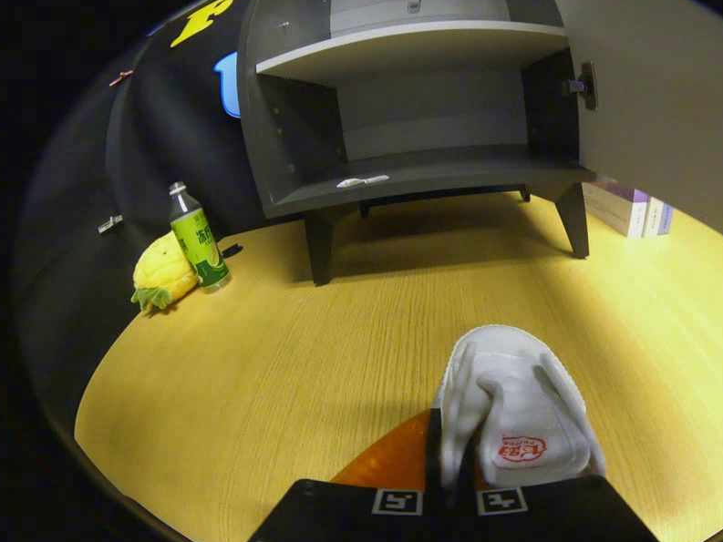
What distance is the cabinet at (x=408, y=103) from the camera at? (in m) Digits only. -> 0.431
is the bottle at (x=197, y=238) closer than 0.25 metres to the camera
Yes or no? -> No.
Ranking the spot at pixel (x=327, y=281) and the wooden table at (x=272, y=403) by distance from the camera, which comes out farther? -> spot at pixel (x=327, y=281)
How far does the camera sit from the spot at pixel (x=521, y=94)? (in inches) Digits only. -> 14.7
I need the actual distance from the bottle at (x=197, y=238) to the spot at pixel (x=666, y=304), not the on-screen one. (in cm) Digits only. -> 58.6
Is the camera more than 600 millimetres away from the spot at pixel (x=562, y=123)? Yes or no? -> No.
